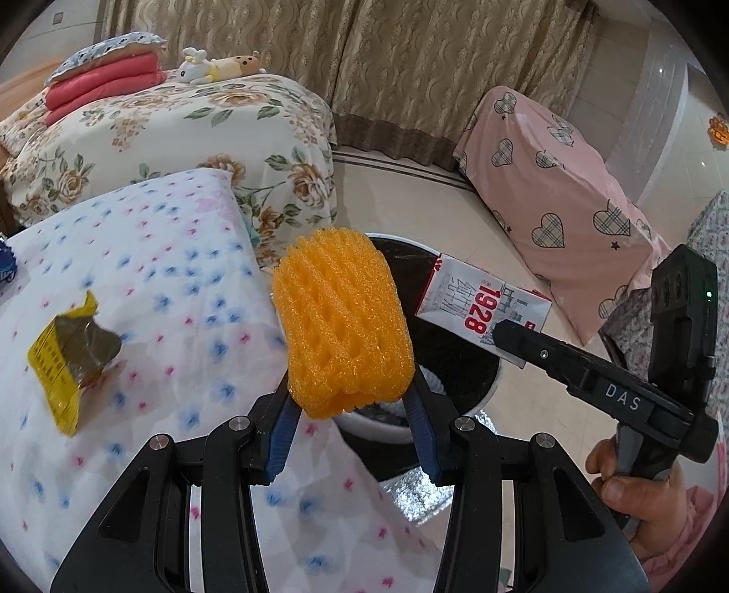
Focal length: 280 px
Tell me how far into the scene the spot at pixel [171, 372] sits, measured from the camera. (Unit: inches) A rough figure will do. I'd say 5 in.
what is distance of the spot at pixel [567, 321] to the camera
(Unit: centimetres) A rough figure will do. Somewhere near 107 cm.
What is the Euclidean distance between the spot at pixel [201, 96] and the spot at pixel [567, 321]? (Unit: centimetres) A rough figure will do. I get 173 cm.
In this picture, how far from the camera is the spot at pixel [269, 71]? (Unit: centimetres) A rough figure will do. That's 124 cm.
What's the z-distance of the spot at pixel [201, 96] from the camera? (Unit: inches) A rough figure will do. Maybe 23 in.
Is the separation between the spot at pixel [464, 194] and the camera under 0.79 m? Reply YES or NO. NO
